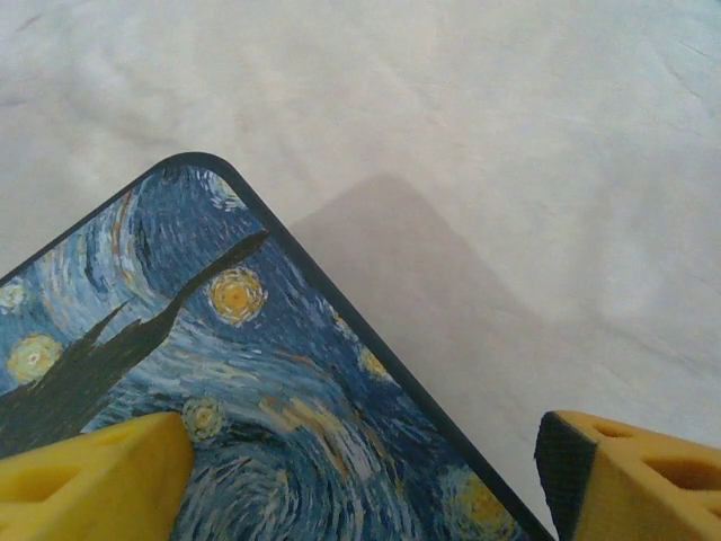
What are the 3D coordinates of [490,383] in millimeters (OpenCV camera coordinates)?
(51, 42, 165)

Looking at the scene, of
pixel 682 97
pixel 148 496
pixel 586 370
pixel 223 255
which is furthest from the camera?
pixel 682 97

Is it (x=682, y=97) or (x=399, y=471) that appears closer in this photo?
(x=399, y=471)

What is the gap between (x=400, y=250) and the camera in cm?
17.7

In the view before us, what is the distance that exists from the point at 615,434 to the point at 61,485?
0.309 feet

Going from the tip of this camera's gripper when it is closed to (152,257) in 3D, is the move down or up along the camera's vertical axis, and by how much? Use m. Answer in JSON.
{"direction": "up", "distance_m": 0.038}

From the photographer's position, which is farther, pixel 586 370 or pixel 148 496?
pixel 586 370

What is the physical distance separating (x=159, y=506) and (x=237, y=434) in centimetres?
1.8

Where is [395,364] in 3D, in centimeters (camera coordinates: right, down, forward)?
(0.9, 1.9, 9.3)

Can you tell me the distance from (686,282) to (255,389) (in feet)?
0.563

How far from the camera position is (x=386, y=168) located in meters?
0.185

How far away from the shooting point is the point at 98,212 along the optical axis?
103 millimetres

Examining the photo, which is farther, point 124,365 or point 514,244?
point 514,244

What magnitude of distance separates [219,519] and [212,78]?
7.01 inches

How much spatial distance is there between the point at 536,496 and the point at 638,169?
136 mm

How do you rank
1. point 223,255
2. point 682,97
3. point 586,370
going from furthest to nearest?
point 682,97
point 586,370
point 223,255

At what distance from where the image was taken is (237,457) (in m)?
0.091

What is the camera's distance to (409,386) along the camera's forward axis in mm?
92

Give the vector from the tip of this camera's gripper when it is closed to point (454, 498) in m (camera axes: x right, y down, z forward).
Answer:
(0.018, 0.009, -0.006)

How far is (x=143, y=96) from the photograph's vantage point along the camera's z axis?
0.642ft

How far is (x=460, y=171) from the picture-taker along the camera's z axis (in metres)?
0.184

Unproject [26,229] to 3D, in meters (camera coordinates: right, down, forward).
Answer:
(-0.137, -0.018, 0.183)

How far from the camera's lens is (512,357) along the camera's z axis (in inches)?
6.57

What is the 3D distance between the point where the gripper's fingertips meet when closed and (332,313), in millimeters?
27

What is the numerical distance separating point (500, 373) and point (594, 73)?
138mm

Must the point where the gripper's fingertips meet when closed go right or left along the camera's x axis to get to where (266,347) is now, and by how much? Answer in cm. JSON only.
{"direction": "left", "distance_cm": 2.0}

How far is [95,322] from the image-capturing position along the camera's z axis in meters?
0.097
